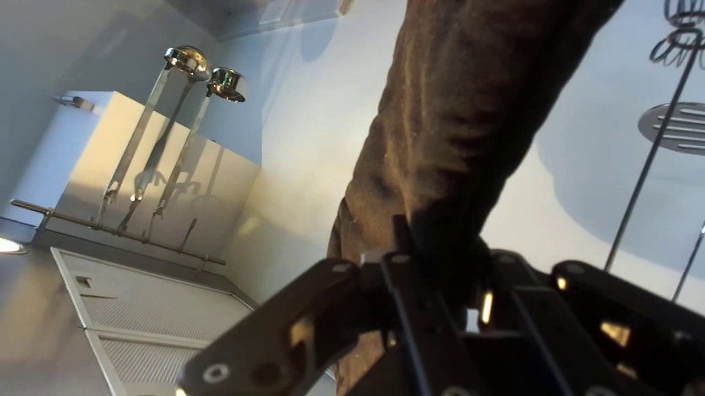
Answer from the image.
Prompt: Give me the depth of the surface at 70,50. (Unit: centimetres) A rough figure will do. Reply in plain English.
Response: 115 cm, roughly.

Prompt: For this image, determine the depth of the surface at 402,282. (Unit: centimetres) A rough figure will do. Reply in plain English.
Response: Depth: 11 cm.

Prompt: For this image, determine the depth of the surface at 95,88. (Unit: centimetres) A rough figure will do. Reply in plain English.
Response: Its depth is about 120 cm.

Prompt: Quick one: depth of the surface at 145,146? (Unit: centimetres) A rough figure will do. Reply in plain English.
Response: I'd estimate 72 cm.

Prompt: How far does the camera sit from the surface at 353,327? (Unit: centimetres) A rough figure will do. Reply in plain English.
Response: The surface at 353,327 sits about 12 cm away.

